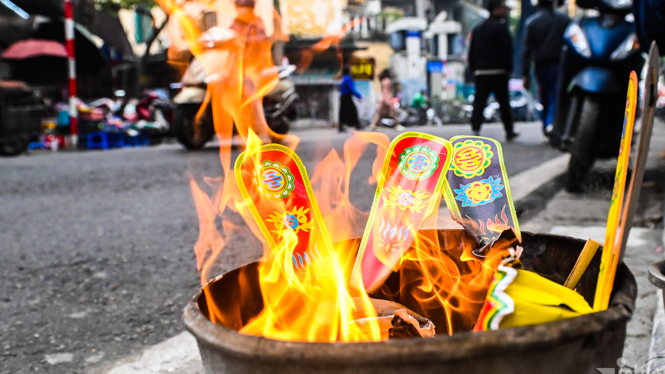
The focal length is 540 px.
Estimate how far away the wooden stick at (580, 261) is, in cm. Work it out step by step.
Opposite edges: (594, 240), (568, 288)
Real size ≈ 10.9 cm
Apparent size = √((594 − 568)² + (288 − 240)²) = 55 px
Distance from the camera = focal length × real size / apparent size = 540 × 10.9 / 55 = 107.0 cm
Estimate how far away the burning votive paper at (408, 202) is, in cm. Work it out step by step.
Opposite edges: (421, 132), (375, 290)
Real size ≈ 36.4 cm
Apparent size = √((421 − 375)² + (290 − 132)²) = 165 px
Distance from the camera = focal length × real size / apparent size = 540 × 36.4 / 165 = 119.1 cm
